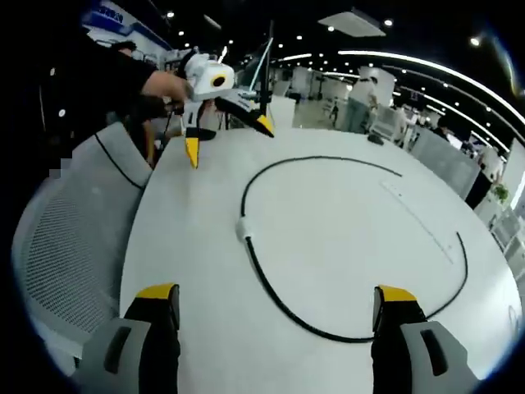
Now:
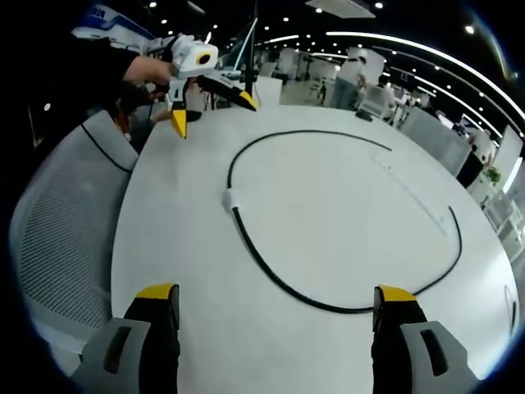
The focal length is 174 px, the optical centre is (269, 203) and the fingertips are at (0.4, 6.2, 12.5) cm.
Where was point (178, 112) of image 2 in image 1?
[191, 140]
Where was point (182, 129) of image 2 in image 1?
[194, 159]
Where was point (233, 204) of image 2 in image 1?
[246, 233]
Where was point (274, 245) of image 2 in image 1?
[285, 276]
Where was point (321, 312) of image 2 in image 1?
[325, 341]
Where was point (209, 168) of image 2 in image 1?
[223, 194]
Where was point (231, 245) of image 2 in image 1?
[243, 275]
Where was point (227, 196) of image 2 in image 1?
[240, 225]
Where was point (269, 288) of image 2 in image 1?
[277, 316]
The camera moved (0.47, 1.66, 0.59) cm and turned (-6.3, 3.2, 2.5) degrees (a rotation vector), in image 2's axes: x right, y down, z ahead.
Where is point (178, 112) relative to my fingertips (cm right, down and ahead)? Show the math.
Match in image 1: (191, 140)
Lens distortion: too large to triangulate
Depth by eye ≈ 21.6 cm
Right of the camera ≈ -14.1 cm
Down from the camera ≈ -14.0 cm
Offset = (right, down, depth) − fingertips = (-14.1, -14.0, 21.6) − (0.4, 6.2, 12.5) = (-14.5, -20.2, 9.1) cm
Between the fingers? no
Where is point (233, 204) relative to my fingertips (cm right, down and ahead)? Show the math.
Match in image 1: (246, 233)
Lens distortion: too large to triangulate
Depth by eye ≈ 23.6 cm
Right of the camera = (x − centre x) × depth / focal length = (233 − 269) × 23.6 / 174 = -4.9 cm
Down from the camera = (y − centre y) × depth / focal length = (204 − 203) × 23.6 / 174 = 0.1 cm
Offset = (right, down, depth) − fingertips = (-4.9, 0.1, 23.6) − (0.4, 6.2, 12.5) = (-5.3, -6.1, 11.1) cm
Between the fingers? no
